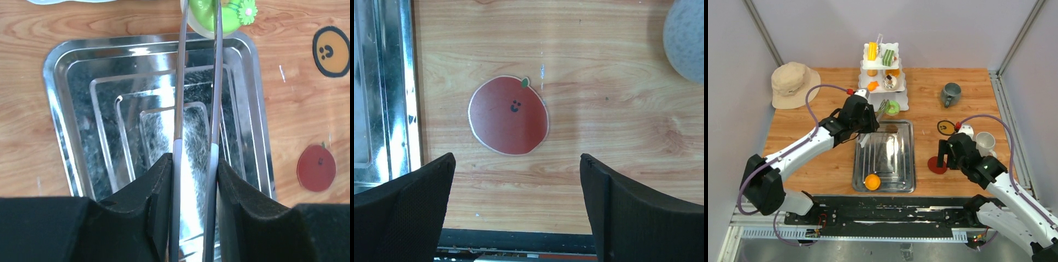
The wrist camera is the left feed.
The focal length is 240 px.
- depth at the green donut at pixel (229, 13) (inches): 8.0
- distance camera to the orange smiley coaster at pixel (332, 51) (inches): 14.4
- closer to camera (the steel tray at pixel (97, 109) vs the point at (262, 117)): steel tray at pixel (97, 109)
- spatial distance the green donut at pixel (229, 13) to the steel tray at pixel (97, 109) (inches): 6.7
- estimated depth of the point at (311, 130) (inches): 14.2
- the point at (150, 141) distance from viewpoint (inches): 11.4
